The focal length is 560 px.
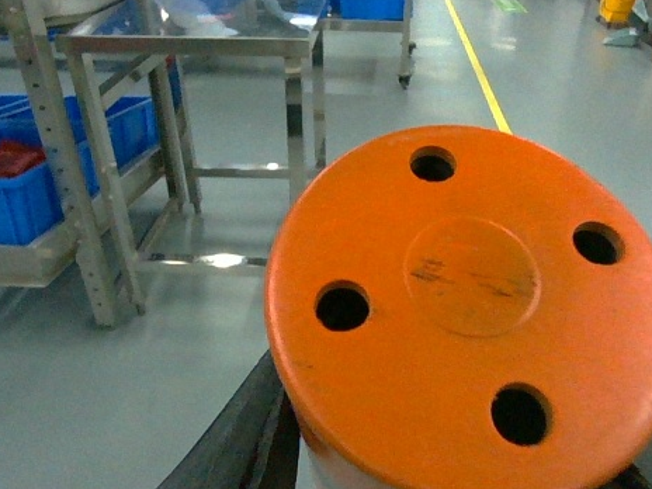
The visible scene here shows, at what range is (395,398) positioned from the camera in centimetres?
6.5

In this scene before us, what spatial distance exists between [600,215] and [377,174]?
0.086 feet

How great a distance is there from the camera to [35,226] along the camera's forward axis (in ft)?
4.357

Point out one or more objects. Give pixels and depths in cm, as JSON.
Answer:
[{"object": "orange cap", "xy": [472, 321], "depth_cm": 6.3}]

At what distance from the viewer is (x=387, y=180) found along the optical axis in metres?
0.067

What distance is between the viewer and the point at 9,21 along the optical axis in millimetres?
1124

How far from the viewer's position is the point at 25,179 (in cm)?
126.1

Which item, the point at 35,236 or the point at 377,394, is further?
the point at 35,236

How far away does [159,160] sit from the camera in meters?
2.012

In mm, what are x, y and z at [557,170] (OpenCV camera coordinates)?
(28, -9, 67)

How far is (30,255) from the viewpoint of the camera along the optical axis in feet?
4.252

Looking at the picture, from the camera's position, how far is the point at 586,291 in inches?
2.49

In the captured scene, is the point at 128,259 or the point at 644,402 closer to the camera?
the point at 644,402

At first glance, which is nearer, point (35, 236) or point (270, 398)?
point (270, 398)

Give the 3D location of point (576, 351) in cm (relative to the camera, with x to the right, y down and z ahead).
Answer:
(2.8, 1.2, 6.4)

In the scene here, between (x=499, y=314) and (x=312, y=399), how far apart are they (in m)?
0.023

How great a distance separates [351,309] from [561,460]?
0.029 m
